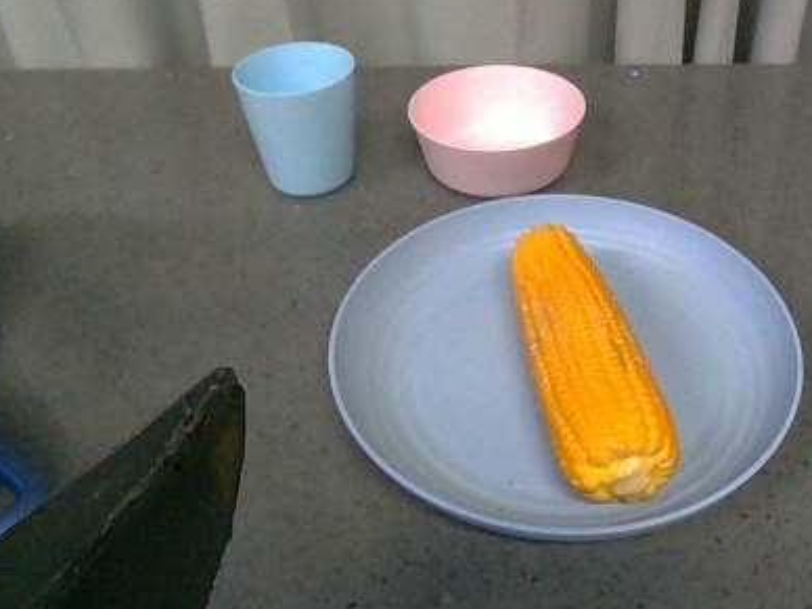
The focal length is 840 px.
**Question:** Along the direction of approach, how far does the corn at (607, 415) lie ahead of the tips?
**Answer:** Something like 168 millimeters.

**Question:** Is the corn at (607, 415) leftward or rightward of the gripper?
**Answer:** Right.

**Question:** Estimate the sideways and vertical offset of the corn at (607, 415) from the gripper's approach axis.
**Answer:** Go 27 millimeters right and 170 millimeters down.

